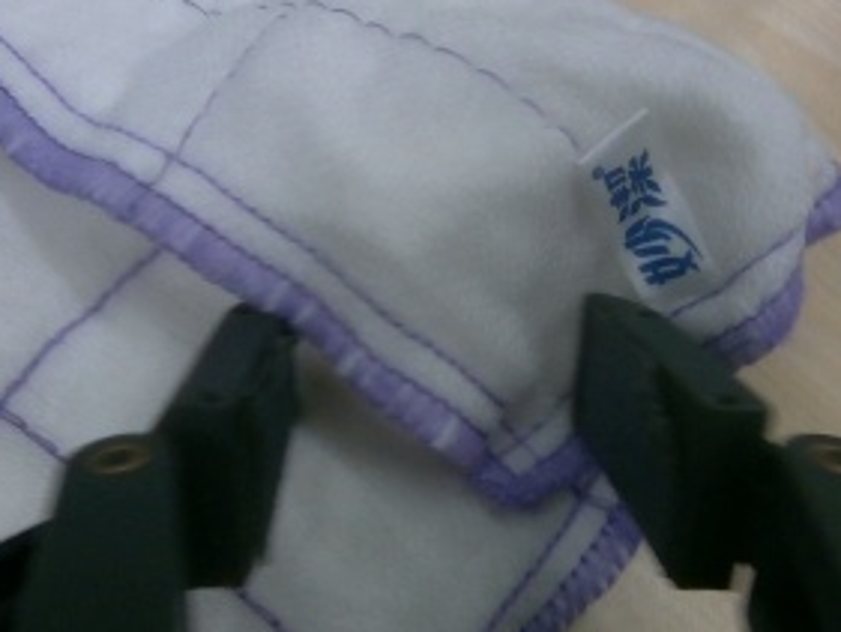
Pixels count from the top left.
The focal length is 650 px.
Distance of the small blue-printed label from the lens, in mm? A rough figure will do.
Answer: The small blue-printed label sits 91 mm from the camera.
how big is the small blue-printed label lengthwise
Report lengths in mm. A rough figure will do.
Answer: Measured along its longest side, the small blue-printed label is about 26 mm.
